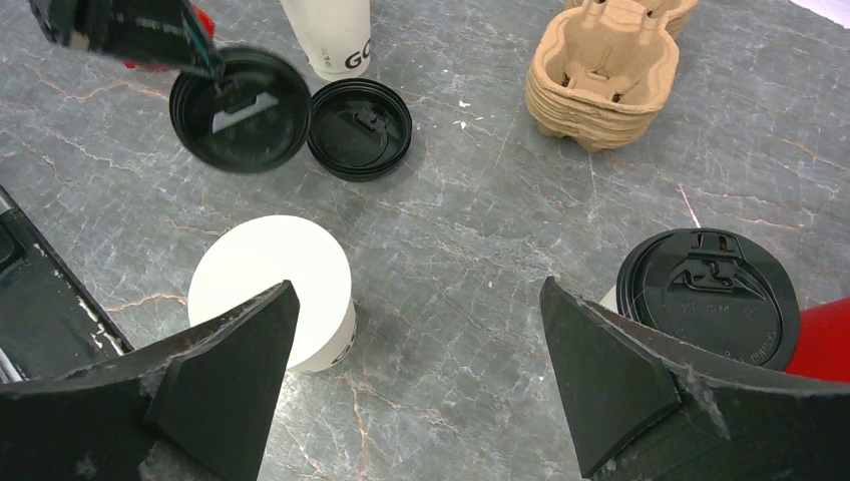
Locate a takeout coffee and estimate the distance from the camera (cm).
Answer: (706,302), 22.1 centimeters
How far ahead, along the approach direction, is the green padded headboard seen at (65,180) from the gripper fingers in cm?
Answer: not visible
